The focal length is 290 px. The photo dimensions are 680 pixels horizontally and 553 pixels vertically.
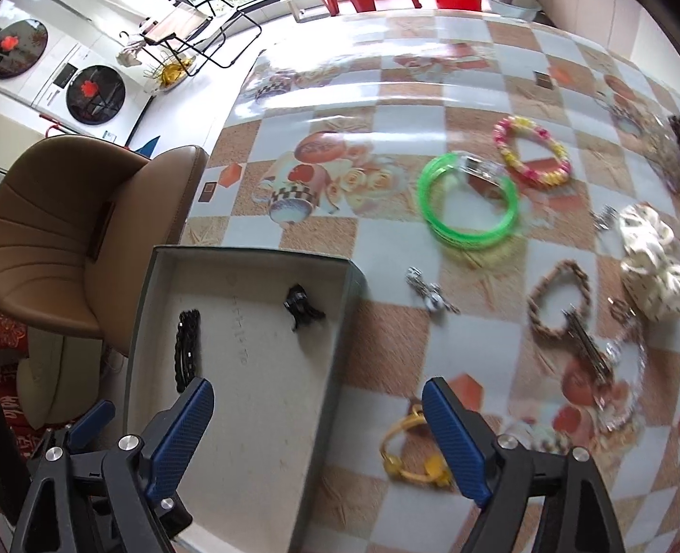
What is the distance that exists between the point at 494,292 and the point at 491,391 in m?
0.068

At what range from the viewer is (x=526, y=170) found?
0.630ft

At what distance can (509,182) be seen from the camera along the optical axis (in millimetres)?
194

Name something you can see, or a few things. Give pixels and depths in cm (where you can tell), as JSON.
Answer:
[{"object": "silver charm", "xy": [430, 293], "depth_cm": 19.8}, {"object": "table", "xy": [372, 312], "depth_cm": 21.0}, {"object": "yellow clip", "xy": [413, 455], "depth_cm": 17.4}, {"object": "beaded bracelet", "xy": [533, 152]}, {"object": "green bangle", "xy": [468, 202]}]

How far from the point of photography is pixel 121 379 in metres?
1.041

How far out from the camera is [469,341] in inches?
7.23

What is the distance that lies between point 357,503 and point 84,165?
2.936 ft

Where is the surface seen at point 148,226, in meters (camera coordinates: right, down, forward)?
(-0.396, -0.115, 0.516)

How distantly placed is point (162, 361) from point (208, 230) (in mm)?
146

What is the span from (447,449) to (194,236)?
298 mm

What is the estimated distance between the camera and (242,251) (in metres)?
0.219

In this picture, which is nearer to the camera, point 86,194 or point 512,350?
point 512,350

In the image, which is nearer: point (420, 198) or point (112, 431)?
point (420, 198)

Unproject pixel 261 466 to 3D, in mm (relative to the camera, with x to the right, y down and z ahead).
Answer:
(-62, 155, 198)

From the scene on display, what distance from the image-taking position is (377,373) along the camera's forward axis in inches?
7.79

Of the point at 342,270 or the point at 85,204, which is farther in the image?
the point at 85,204

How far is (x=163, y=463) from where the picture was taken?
0.195 ft

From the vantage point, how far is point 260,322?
0.230m
